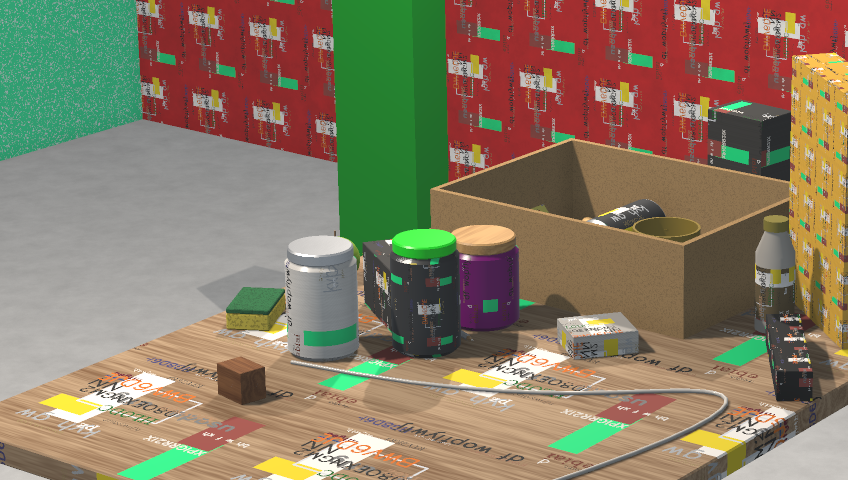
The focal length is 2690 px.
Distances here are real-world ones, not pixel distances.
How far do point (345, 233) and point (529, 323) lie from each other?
1.736 m

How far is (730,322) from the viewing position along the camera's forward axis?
10.914 feet

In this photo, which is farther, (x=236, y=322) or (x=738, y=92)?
(x=738, y=92)

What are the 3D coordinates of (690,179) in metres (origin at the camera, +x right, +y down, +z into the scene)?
(0.354, -0.080, 3.573)

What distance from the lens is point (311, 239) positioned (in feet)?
10.644

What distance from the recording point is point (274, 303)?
335.2 centimetres

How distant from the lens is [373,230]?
5.003 meters

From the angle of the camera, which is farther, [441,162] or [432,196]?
[441,162]

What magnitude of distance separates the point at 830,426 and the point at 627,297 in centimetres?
183.4

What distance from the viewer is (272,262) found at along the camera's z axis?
6.063 m

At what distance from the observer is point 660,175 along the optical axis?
11.826ft

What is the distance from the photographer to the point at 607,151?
143.85 inches

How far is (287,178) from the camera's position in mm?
6695

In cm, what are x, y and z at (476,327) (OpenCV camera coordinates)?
(6.5, 10.8, 330.9)

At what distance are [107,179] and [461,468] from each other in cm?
392.9

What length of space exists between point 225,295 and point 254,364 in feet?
9.023

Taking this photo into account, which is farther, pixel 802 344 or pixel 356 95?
pixel 356 95
